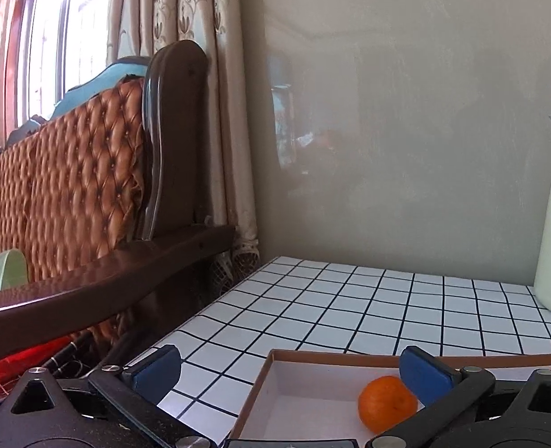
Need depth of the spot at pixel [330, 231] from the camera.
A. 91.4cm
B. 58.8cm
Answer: B
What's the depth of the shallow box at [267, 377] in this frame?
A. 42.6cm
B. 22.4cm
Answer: B
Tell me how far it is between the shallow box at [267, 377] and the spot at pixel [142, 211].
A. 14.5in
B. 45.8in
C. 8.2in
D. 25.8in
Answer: A
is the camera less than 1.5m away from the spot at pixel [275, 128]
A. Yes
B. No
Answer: A
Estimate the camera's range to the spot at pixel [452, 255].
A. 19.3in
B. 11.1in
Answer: A
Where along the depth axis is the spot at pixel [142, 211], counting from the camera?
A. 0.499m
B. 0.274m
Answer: A
